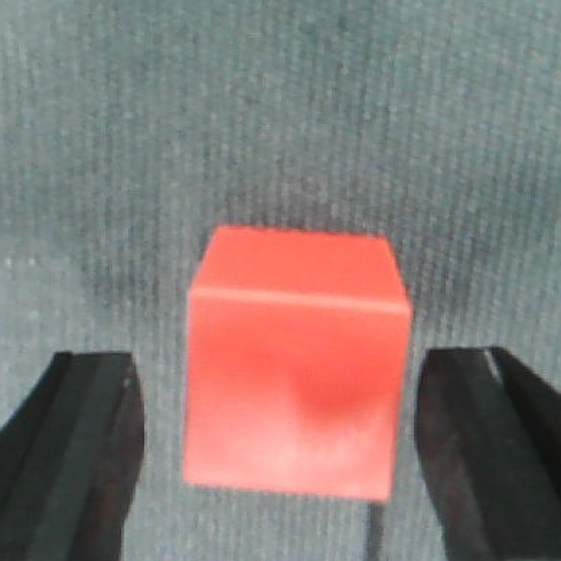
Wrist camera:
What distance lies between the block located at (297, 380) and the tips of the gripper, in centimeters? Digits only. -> 1.6
